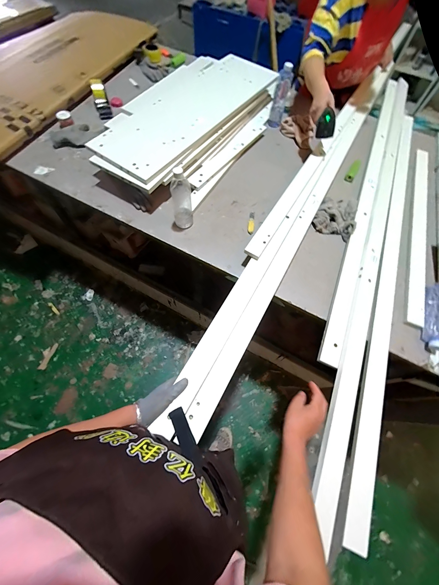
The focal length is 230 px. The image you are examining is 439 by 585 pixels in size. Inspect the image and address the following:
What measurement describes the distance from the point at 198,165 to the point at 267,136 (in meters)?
0.385

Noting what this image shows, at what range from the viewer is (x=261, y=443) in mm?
1210

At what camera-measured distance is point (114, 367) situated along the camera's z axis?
1349 millimetres

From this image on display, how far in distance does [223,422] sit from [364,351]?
2.825 feet

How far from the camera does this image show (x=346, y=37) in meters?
0.915

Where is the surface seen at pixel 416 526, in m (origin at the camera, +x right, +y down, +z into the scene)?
(0.896, 1.066, 1.064)

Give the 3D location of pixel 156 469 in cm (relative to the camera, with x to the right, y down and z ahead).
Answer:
(-6.6, 18.5, 24.5)

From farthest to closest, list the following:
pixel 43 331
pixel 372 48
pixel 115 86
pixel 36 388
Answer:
pixel 43 331, pixel 36 388, pixel 115 86, pixel 372 48

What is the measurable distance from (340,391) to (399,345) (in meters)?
0.265

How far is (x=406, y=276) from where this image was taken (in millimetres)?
779

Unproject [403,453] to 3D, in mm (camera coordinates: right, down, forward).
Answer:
(943, 827, 1200)

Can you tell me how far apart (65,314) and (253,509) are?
146.4 centimetres

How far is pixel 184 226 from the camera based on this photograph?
2.726ft

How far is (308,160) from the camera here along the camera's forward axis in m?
0.908

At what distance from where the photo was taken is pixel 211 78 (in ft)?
3.289

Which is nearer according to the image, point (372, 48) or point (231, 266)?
point (231, 266)

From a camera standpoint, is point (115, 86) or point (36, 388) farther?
point (36, 388)

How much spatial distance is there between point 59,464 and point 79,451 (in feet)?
0.073

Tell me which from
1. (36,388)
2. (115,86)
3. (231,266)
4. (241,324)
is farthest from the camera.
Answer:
(36,388)

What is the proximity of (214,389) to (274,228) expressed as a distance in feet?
1.726

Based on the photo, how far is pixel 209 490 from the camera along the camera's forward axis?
0.858 feet

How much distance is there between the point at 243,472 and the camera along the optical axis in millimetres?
1148

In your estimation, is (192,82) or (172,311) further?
(172,311)
